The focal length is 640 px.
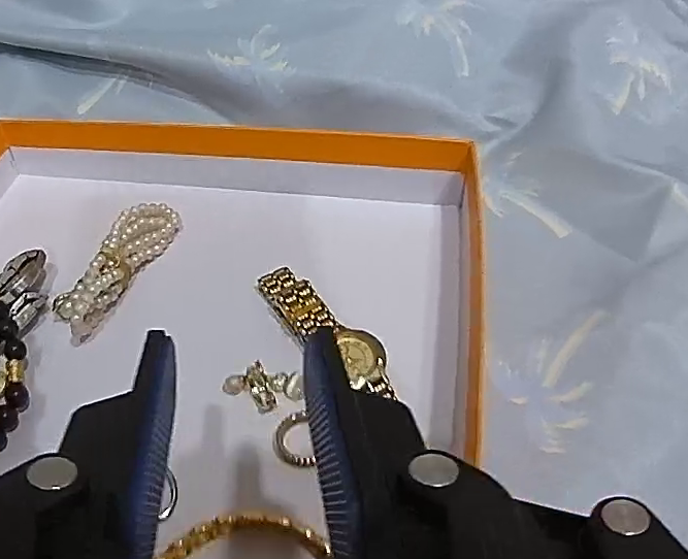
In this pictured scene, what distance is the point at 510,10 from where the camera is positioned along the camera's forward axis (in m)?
0.28

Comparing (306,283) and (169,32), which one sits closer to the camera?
(306,283)

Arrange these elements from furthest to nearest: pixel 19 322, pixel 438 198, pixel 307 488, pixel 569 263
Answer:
pixel 438 198, pixel 569 263, pixel 19 322, pixel 307 488

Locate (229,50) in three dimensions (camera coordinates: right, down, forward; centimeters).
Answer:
(-5.1, -10.4, 27.4)

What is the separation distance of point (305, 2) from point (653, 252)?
0.20 meters

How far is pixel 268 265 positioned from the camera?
22.9 cm

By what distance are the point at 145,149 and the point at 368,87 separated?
9.9 centimetres

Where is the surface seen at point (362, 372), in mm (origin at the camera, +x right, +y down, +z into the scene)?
(6, 28, 189)

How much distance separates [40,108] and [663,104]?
30.5 cm

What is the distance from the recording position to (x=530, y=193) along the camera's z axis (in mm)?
249

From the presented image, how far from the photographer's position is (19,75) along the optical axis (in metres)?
0.31

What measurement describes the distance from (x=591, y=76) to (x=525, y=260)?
0.309 feet

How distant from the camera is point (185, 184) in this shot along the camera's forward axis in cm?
25.6

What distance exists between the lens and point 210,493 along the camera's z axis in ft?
0.56

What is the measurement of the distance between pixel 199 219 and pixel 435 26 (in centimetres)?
14.2

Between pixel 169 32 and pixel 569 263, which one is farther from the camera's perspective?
pixel 169 32

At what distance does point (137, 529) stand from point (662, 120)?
0.847ft

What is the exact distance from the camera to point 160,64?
285mm

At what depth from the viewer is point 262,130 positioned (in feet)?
0.77

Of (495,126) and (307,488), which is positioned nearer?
(307,488)

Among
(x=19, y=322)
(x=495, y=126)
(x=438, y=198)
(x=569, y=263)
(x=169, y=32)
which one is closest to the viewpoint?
(x=19, y=322)

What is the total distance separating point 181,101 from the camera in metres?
0.29

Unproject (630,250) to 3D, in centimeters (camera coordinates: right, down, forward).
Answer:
(10.6, -0.8, 21.9)
